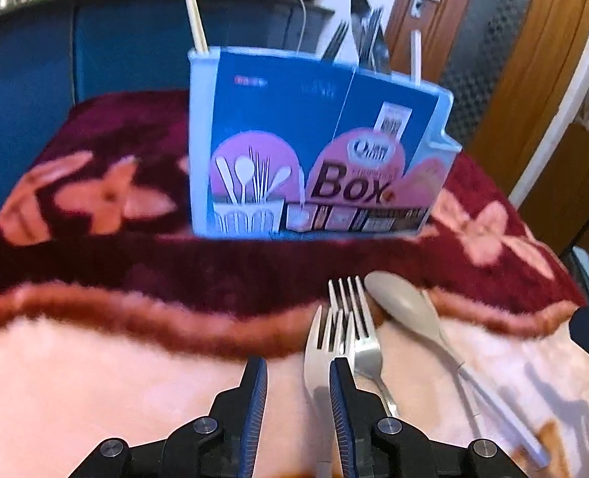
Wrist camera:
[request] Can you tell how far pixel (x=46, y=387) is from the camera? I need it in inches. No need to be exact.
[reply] That's 4 inches.
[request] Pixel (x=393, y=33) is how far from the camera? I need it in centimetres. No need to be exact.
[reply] 116 centimetres from the camera.
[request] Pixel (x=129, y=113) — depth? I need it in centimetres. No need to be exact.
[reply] 33 centimetres.
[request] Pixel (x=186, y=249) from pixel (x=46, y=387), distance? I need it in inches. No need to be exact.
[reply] roughly 5 inches
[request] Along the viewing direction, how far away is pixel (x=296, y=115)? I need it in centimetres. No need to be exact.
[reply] Around 15 centimetres.
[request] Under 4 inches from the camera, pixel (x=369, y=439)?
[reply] Yes
